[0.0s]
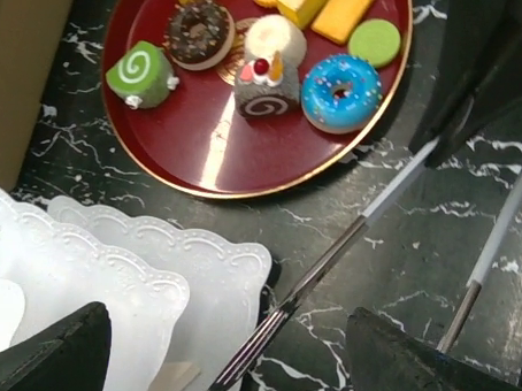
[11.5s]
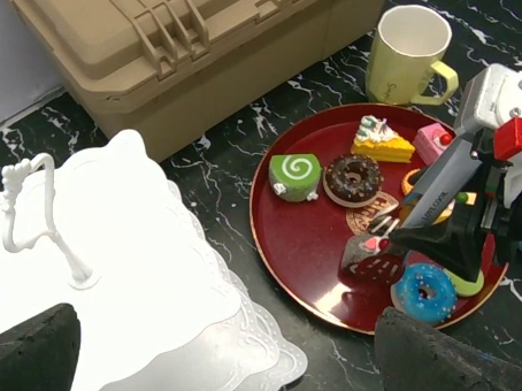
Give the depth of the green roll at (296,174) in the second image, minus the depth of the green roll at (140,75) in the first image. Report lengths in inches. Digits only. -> 4
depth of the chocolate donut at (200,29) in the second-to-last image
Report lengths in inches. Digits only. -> 19
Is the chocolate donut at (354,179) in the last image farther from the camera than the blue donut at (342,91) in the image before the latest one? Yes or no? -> yes
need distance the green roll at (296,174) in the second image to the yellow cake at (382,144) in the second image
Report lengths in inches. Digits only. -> 4
